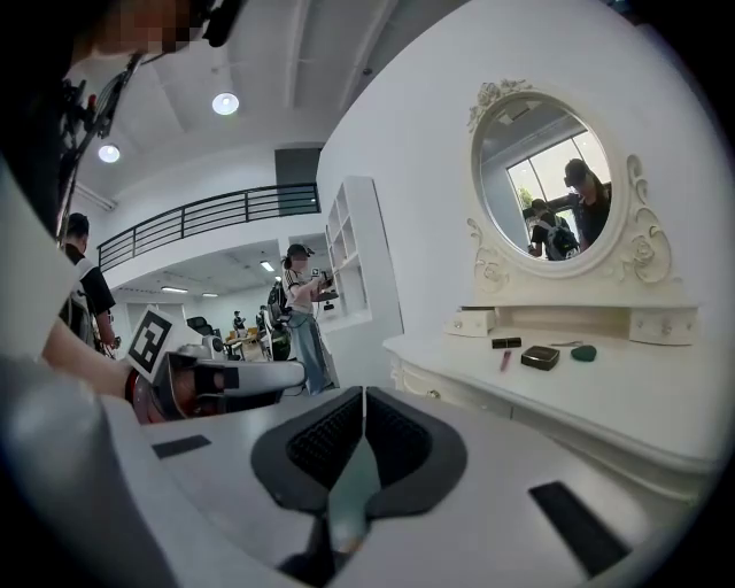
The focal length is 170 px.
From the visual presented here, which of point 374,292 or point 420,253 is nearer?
point 420,253

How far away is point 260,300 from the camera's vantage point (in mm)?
4937

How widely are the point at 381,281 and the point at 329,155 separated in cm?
235.7

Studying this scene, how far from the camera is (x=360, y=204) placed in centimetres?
122.5

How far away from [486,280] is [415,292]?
0.537 metres

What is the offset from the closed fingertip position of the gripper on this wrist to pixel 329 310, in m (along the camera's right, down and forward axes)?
(-0.553, 0.116, 2.388)

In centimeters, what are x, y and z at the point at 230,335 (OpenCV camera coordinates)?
(-424.5, 113.8, 451.8)

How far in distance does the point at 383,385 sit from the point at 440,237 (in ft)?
3.637

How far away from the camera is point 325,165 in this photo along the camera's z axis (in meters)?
2.434

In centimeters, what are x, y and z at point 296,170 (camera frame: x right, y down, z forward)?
(-155.0, -282.8, 316.0)

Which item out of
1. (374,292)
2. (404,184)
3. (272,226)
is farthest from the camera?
(272,226)

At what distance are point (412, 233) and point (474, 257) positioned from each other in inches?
18.54

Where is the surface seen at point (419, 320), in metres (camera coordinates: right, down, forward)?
(0.348, 0.146, 1.127)

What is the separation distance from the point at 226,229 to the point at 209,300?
3193 mm

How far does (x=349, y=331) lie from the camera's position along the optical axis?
1193mm

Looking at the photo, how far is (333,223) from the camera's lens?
168.6 centimetres

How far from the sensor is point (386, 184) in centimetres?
112.0

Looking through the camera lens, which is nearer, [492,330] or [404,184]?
[492,330]

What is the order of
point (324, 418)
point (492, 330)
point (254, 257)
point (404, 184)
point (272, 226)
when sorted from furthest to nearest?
point (254, 257)
point (272, 226)
point (404, 184)
point (492, 330)
point (324, 418)

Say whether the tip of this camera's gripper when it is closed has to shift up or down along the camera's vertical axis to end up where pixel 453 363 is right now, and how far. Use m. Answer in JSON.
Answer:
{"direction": "down", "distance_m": 0.099}

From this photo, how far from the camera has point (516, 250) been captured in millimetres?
467

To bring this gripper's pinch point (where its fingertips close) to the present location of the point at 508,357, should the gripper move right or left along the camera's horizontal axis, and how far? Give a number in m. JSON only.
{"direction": "right", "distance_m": 0.318}

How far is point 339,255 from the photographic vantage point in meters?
1.748

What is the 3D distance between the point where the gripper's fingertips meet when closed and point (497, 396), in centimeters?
30.2

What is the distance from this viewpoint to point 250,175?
282.6 centimetres

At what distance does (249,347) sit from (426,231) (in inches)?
213.77

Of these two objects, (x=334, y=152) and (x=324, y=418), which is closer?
(x=324, y=418)
